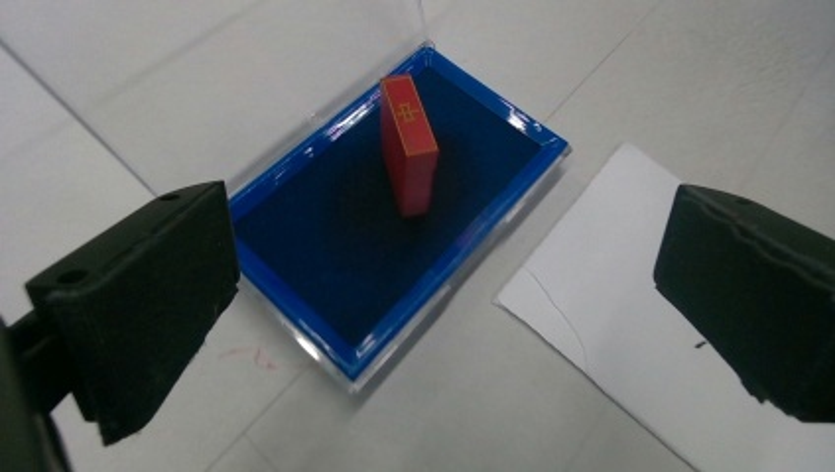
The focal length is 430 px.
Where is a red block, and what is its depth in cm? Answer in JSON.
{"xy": [410, 142], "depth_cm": 13.4}
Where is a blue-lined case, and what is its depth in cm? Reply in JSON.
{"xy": [325, 244], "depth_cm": 16.1}
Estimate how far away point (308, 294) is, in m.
0.153
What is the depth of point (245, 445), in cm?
14.5
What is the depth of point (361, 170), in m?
0.176
